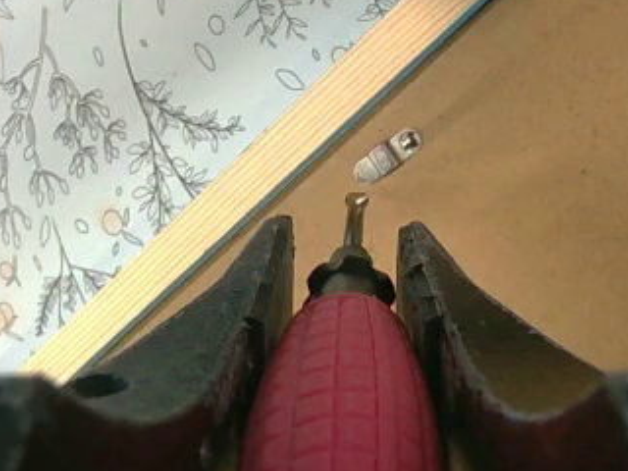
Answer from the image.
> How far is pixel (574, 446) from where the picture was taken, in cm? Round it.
~4 cm
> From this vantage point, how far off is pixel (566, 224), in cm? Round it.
~21 cm
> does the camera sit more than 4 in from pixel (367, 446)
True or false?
false
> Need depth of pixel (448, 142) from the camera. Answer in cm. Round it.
~21 cm
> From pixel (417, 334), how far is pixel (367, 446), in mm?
~26 mm
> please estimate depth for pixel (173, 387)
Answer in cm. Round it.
~8 cm
